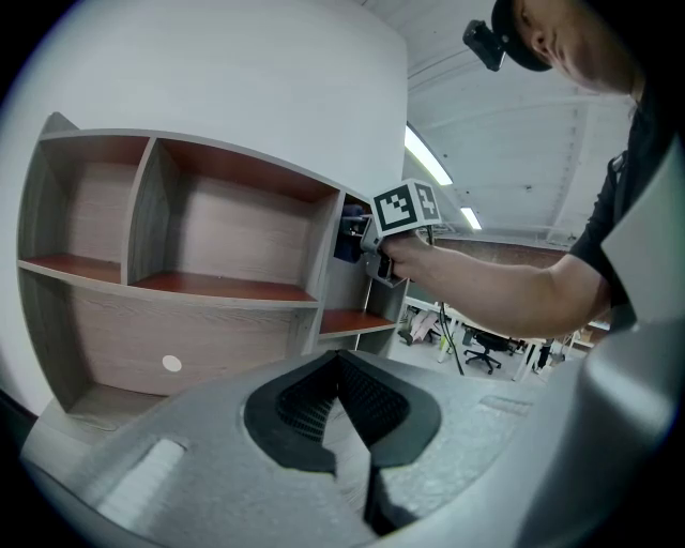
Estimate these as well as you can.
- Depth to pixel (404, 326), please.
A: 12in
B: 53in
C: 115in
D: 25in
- C: 115in
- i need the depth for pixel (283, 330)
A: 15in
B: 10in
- A: 15in
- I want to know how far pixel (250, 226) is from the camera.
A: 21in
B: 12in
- B: 12in
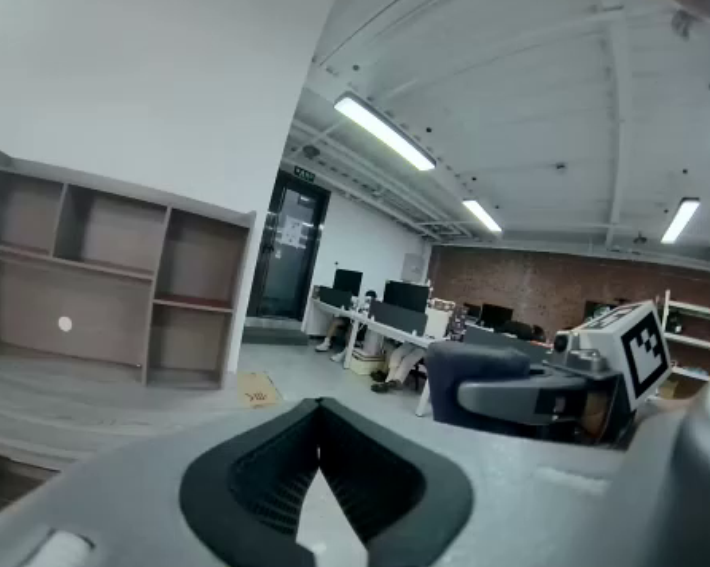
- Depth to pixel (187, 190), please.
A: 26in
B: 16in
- A: 26in
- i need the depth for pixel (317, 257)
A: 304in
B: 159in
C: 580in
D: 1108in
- B: 159in
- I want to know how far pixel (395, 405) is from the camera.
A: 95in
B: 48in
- A: 95in
